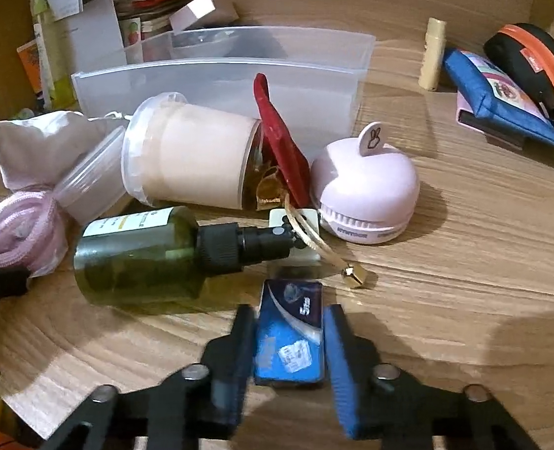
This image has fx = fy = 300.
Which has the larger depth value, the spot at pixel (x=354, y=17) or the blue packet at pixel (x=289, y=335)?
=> the spot at pixel (x=354, y=17)
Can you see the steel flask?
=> no
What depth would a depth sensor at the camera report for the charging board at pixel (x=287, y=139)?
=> I'd need a view that shows the charging board, and this one doesn't.
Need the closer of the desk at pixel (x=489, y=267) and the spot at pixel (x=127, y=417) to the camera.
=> the spot at pixel (x=127, y=417)
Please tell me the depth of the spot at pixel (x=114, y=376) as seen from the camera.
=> 4.3 inches
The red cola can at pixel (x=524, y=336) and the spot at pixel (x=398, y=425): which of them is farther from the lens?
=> I don't see the red cola can anywhere in the frame.
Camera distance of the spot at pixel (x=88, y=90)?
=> 8.8 inches
